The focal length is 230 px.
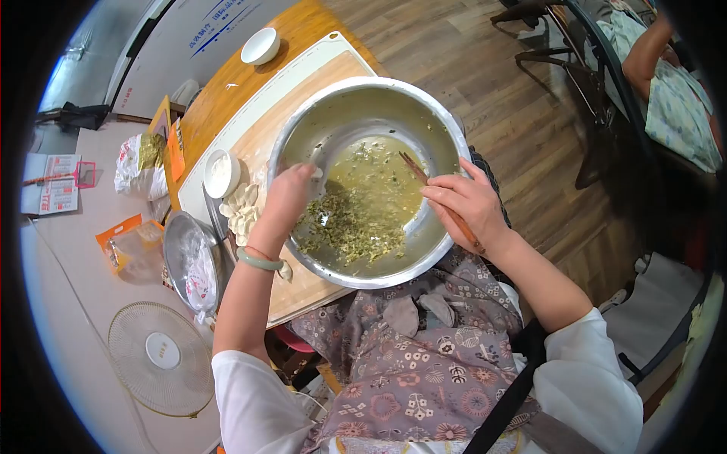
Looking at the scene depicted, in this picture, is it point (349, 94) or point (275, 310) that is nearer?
point (349, 94)

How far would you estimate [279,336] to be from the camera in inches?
34.75

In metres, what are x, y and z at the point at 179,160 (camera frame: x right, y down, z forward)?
(-0.763, -0.237, 0.630)

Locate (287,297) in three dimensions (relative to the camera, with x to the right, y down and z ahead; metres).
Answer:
(-0.225, 0.187, 0.534)

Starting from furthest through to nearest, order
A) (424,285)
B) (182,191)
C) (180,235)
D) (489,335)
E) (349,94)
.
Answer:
(182,191) > (180,235) > (424,285) > (349,94) > (489,335)

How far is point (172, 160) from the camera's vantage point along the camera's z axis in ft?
2.13

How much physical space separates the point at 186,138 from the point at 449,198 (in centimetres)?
93.3

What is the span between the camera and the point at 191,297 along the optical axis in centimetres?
49.1

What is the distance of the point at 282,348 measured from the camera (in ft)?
2.72

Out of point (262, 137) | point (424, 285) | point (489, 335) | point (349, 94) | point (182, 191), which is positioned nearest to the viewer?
point (489, 335)

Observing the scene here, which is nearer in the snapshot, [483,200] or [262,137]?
[483,200]

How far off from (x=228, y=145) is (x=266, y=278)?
0.52 metres

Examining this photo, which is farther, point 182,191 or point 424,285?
point 182,191

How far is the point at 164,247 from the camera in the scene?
566 millimetres

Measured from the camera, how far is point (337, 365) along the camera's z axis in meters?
0.48

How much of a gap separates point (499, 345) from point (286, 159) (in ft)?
1.47

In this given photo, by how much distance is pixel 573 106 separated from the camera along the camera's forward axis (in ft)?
2.52

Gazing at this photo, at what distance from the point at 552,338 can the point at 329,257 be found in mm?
388

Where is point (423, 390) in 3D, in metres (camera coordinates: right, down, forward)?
(0.043, 0.159, 0.175)

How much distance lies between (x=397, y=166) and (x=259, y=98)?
0.45m

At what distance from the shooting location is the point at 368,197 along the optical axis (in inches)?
18.17

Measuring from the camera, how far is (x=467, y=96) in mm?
891

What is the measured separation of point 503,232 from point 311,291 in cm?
43.8
